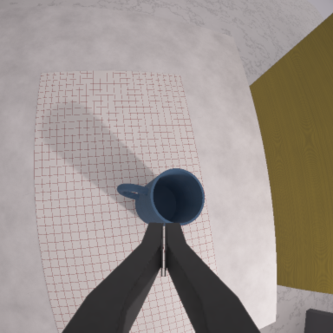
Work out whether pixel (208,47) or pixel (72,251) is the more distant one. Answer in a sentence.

Comparing pixel (208,47) with pixel (72,251), the object at greater depth is pixel (208,47).

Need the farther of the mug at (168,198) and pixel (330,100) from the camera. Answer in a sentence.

Seen from the camera, of the mug at (168,198) and pixel (330,100) the further one is pixel (330,100).

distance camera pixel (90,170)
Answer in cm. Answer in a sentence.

The distance from the camera to pixel (90,170) comes out to 34 centimetres.

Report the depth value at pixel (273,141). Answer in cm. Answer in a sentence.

Seen from the camera, pixel (273,141) lies at a depth of 72 centimetres.

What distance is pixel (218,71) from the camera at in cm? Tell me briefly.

In camera coordinates, pixel (218,71) has a depth of 49 centimetres.

